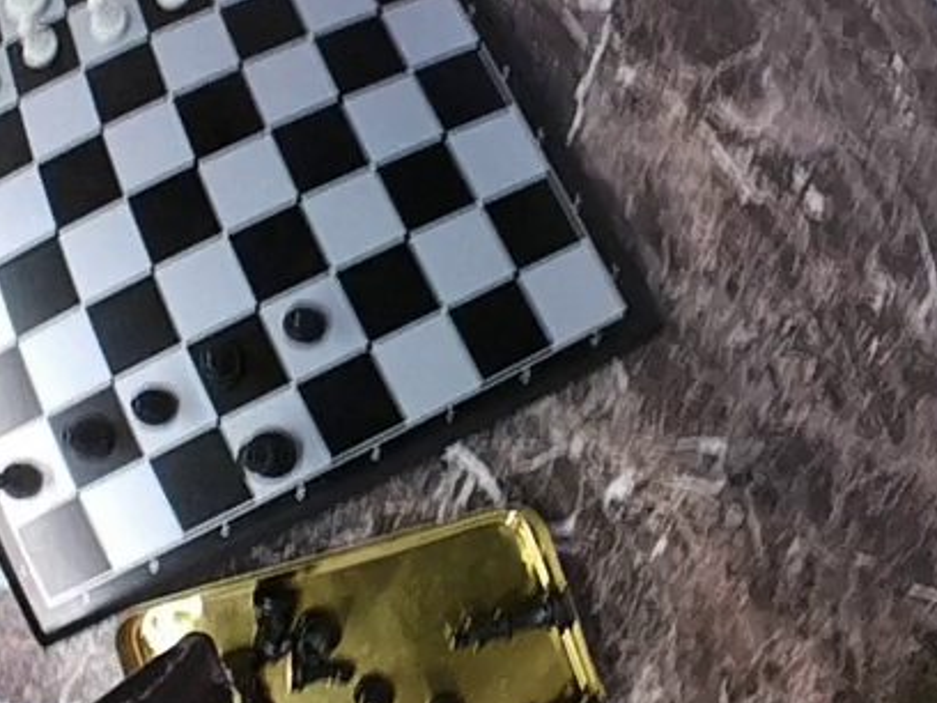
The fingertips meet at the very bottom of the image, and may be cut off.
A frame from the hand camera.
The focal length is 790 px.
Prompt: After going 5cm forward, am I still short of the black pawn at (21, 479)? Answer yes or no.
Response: Yes

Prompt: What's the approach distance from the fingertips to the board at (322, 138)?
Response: 23.0cm in the pointing direction.

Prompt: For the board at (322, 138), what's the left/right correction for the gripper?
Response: Around 9.7cm left.

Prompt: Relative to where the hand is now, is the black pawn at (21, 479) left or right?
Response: That's left.

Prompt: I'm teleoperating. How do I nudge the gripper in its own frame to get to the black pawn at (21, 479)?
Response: Shift 20.4cm left, 7.9cm down and 12.3cm forward.

